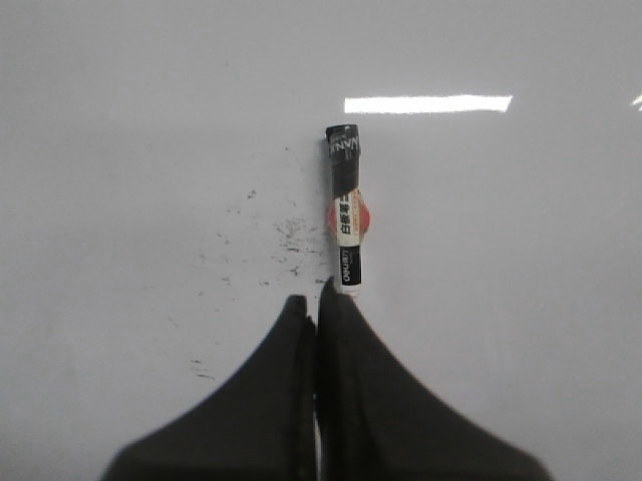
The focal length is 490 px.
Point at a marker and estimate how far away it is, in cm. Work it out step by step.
Position in the image: (348, 215)
Opposite edges: (330, 210), (366, 210)
Apparent size = 366 - 330 = 36 px
Real size ≈ 2.5 cm
Distance from the camera = focal length · real size / apparent size = 490 · 2.5 / 36 = 34.0 cm
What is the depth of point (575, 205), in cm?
35.6
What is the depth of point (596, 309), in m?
0.373
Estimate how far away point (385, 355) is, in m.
0.092
